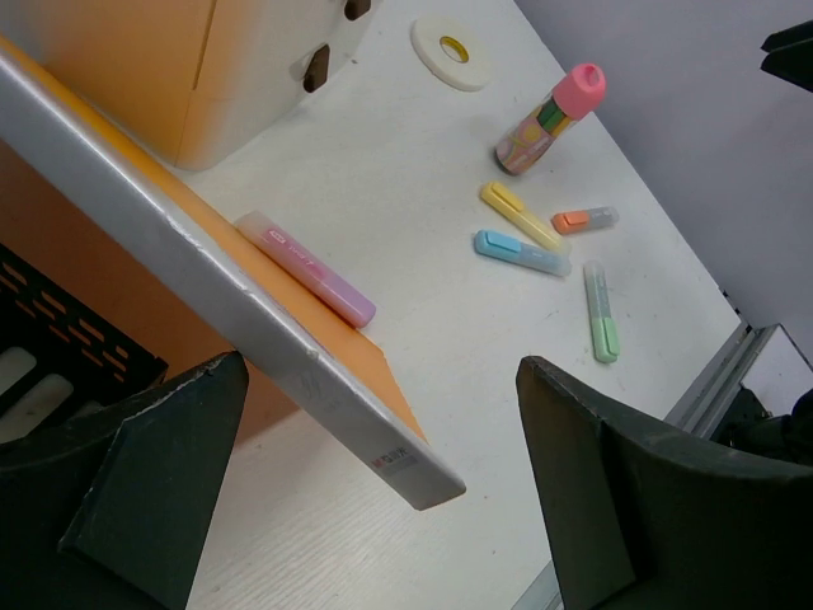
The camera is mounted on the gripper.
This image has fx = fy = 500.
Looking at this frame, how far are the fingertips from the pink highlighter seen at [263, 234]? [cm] The fingertips are 24.0 cm from the pink highlighter seen at [263, 234].
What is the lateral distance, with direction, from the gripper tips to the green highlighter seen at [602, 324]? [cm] 21.8 cm to the right or so.
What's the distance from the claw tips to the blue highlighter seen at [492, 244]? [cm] 35.0 cm away.
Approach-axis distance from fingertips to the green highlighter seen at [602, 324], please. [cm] Roughly 23.7 cm ahead of the tips.
